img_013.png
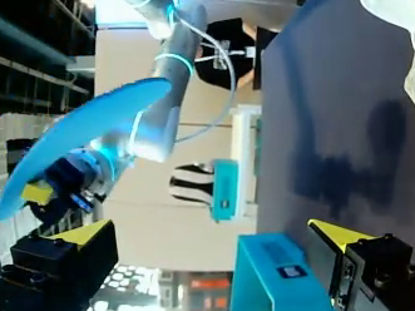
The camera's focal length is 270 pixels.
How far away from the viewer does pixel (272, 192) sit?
34.7 inches
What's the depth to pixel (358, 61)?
15.5 inches
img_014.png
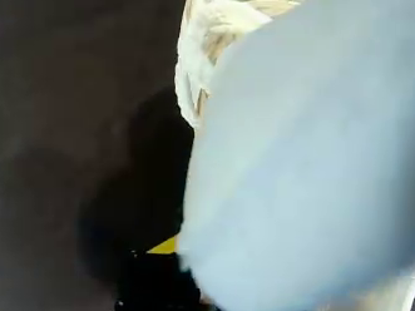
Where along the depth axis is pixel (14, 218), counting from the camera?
6.2 inches
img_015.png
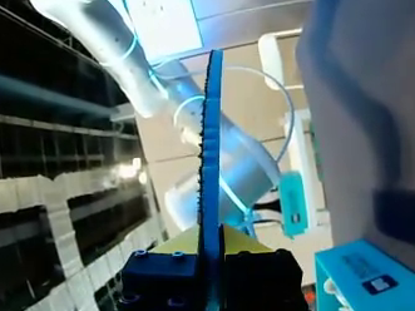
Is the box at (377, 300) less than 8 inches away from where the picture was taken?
no
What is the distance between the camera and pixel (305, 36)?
29.2 inches
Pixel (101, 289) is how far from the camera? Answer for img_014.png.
6.3 inches
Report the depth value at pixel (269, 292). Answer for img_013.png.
16.6 inches
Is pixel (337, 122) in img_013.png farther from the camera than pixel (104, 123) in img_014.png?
yes
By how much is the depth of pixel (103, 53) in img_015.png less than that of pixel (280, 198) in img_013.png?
14.1 inches
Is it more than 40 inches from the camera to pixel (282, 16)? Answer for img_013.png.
yes
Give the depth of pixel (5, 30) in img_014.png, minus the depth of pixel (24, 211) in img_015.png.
-139.2 inches
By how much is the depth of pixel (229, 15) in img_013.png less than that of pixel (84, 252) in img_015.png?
113.2 inches
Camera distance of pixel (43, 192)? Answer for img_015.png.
158.0 inches
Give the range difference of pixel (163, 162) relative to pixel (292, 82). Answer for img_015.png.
16.7 inches
